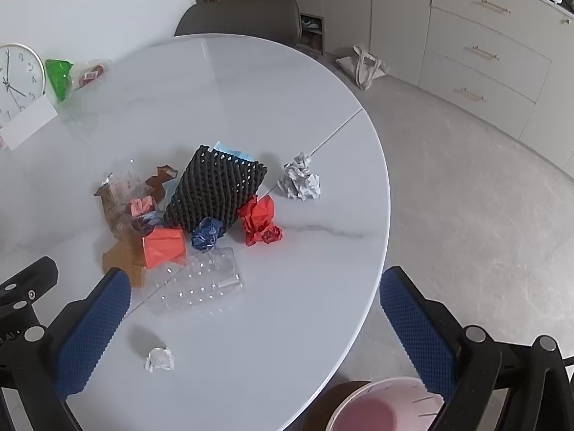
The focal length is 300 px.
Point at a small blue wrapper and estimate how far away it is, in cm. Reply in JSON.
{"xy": [205, 235], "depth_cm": 38.0}
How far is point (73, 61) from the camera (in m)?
0.793
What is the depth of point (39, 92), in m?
0.703
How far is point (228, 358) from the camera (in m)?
0.316
